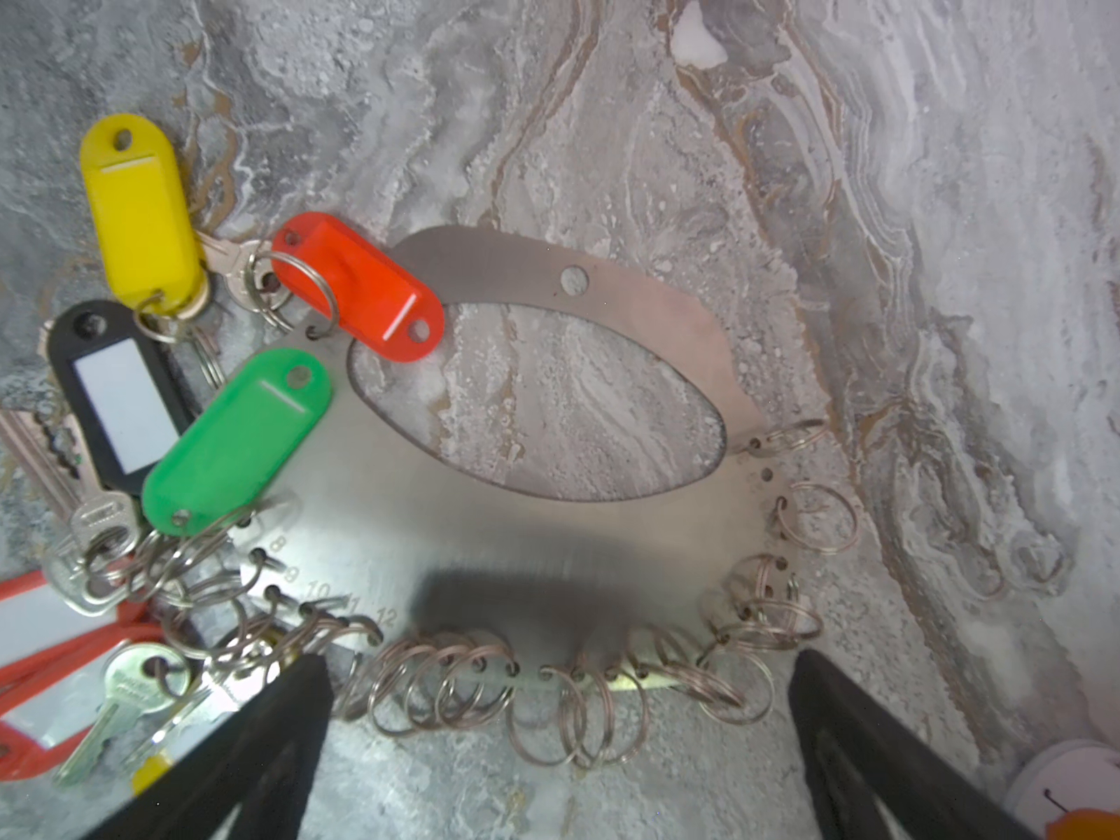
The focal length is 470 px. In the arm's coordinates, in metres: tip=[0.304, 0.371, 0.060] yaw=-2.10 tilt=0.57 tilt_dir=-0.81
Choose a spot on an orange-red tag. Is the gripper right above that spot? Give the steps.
Orange-red tag: pixel (390, 313)
Where the gripper would land: (522, 605)
Offset right in the picture ≈ -0.037 m
Offset up in the picture ≈ 0.078 m
Picture right, in the arm's axes = (cos(yaw), sin(yaw)) = (cos(-2.10), sin(-2.10)) = (-0.505, -0.863)
Picture up, in the arm's axes = (-sin(yaw), cos(yaw)) = (0.863, -0.505)
Move = offset right × picture right + offset up × picture up = -0.037 × (-0.505, -0.863) + 0.078 × (0.863, -0.505) = (0.086, -0.007) m
Target = tip + move = (0.304, 0.371) + (0.086, -0.007) = (0.390, 0.364) m
Length of the move = √(0.086² + (-0.007)²) = 0.086 m
Lined up (within 0.02 m)? 0.086 ≥ 0.02, so no
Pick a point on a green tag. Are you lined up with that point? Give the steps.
Green tag: pixel (232, 450)
Where the gripper would land: (522, 605)
Offset right in the picture ≈ -0.073 m
Offset up in the picture ≈ 0.043 m
Picture right, in the arm's axes = (cos(yaw), sin(yaw)) = (cos(-2.10), sin(-2.10)) = (-0.505, -0.863)
Picture up, in the arm's axes = (-sin(yaw), cos(yaw)) = (0.863, -0.505)
Move = offset right × picture right + offset up × picture up = -0.073 × (-0.505, -0.863) + 0.043 × (0.863, -0.505) = (0.074, 0.041) m
Target = tip + move = (0.304, 0.371) + (0.074, 0.041) = (0.378, 0.412) m
Length of the move = √(0.074² + 0.041²) = 0.085 m
Lined up (within 0.02 m)? 0.085 ≥ 0.02, so no
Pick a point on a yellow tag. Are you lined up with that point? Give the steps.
Yellow tag: pixel (129, 167)
Where the gripper would land: (522, 605)
Offset right in the picture ≈ -0.102 m
Offset up in the picture ≈ 0.109 m
Picture right, in the arm's axes = (cos(yaw), sin(yaw)) = (cos(-2.10), sin(-2.10)) = (-0.505, -0.863)
Picture up, in the arm's axes = (-sin(yaw), cos(yaw)) = (0.863, -0.505)
Move = offset right × picture right + offset up × picture up = -0.102 × (-0.505, -0.863) + 0.109 × (0.863, -0.505) = (0.146, 0.033) m
Target = tip + move = (0.304, 0.371) + (0.146, 0.033) = (0.450, 0.404) m
Length of the move = √(0.146² + 0.033²) = 0.150 m
Lined up (within 0.02 m)? 0.150 ≥ 0.02, so no
